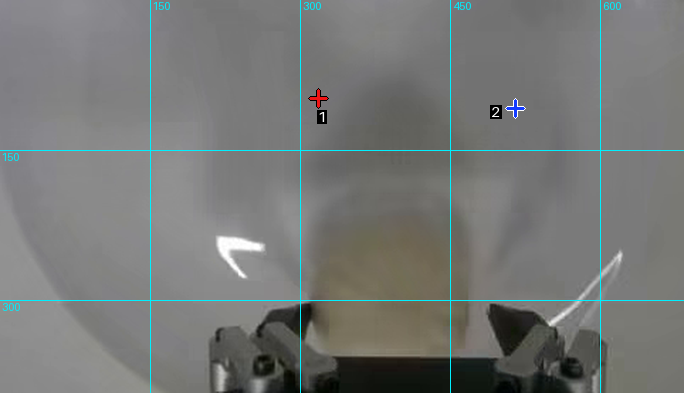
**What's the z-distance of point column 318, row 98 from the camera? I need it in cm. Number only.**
24

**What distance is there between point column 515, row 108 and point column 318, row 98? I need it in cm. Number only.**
10

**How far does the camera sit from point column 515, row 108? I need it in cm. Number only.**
24

